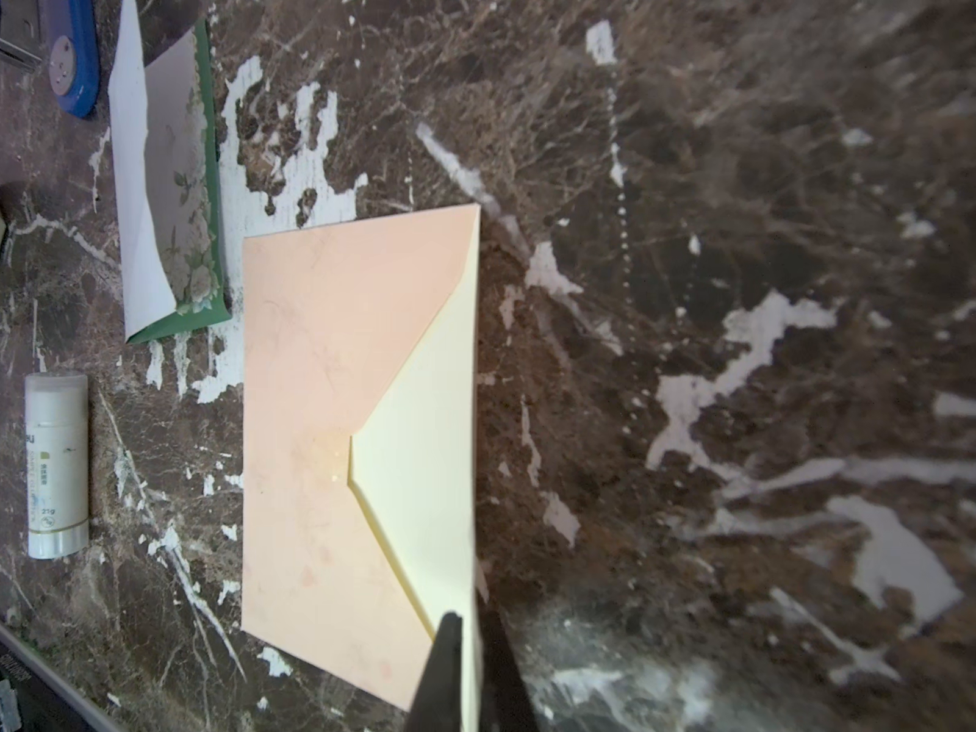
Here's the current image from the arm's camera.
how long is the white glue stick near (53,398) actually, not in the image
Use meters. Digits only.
0.096
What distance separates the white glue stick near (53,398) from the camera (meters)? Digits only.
0.223
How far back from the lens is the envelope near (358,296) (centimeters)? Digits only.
14.7
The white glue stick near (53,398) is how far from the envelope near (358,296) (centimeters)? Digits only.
20.6
